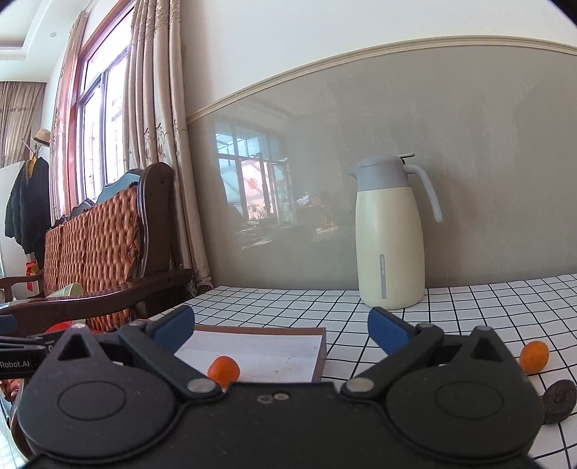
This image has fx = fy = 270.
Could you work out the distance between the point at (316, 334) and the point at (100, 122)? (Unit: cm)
177.3 centimeters

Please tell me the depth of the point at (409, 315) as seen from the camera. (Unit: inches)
16.2 inches

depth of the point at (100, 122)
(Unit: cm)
129.2 centimeters

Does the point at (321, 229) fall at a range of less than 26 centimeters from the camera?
nope

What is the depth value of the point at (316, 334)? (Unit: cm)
33.7 centimeters

